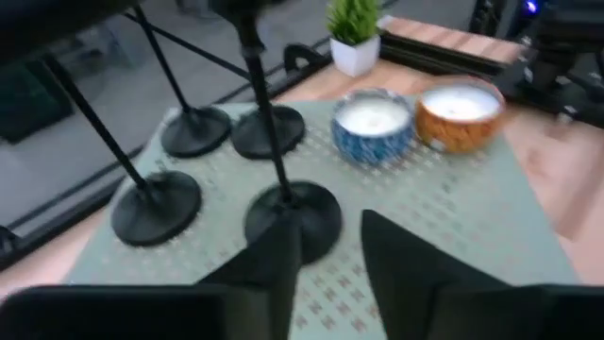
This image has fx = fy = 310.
[request] How do point (239, 240) and point (155, 102) compare, which is closer to the camera? Answer in a sentence.
[reply] Point (239, 240) is closer.
[request] Let me know the depth of point (18, 104). Tell me briefly.
[reply] Depth: 2.19 m.
[request] Which is closest to the camera between point (76, 61) and point (266, 143)? Answer in a sentence.
[reply] Point (266, 143) is closer.
[request] depth from camera for point (380, 248)
Tell me briefly.
[reply] Somewhere near 0.08 m.
[request] Please tell me the depth of point (116, 197) as seen from the camera. Answer in a sentence.
[reply] It's about 0.26 m away.
[request] Estimate the distance that separates point (239, 240) and point (76, 61). Tell me briefly.
[reply] About 3.73 m, straight-line.
